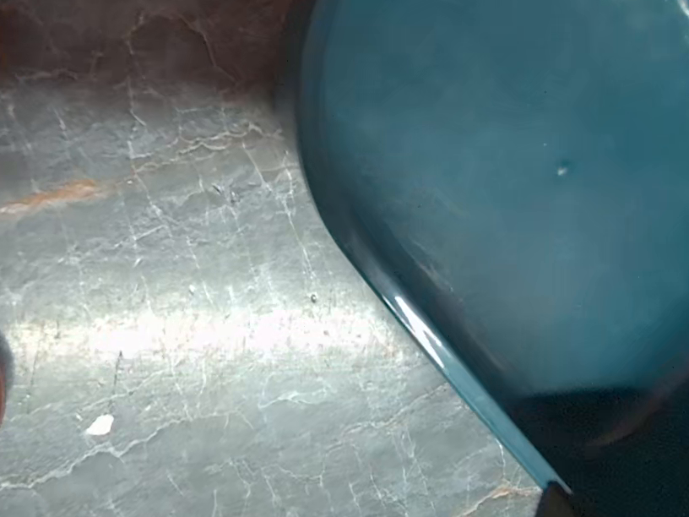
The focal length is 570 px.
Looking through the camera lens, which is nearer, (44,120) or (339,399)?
(44,120)

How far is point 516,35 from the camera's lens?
19.2 centimetres

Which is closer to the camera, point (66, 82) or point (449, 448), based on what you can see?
point (66, 82)

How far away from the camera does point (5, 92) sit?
0.469ft

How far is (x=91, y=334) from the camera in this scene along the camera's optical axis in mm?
174

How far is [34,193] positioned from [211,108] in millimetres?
57

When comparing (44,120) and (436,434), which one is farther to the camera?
(436,434)

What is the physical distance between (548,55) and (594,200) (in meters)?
0.056

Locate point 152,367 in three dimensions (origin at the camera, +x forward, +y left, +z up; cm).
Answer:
(18.5, 6.4, -3.4)

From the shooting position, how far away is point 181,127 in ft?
0.539

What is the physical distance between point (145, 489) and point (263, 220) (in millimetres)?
98

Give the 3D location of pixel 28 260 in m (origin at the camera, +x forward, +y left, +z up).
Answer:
(0.160, 0.095, -0.001)

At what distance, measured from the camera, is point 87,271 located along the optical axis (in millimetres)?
167

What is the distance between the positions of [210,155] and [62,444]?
0.334 feet

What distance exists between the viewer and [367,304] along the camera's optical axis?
207mm

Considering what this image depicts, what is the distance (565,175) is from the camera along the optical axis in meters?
0.216

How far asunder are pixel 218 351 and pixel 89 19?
0.348 ft

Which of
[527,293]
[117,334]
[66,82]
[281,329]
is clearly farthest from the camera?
[527,293]

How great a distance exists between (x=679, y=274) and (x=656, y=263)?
14 millimetres

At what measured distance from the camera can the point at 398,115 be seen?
0.186m

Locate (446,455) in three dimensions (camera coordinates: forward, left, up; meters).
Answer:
(0.245, -0.039, -0.073)

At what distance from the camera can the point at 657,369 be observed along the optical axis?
261 mm

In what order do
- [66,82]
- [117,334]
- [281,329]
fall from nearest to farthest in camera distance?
[66,82] → [117,334] → [281,329]
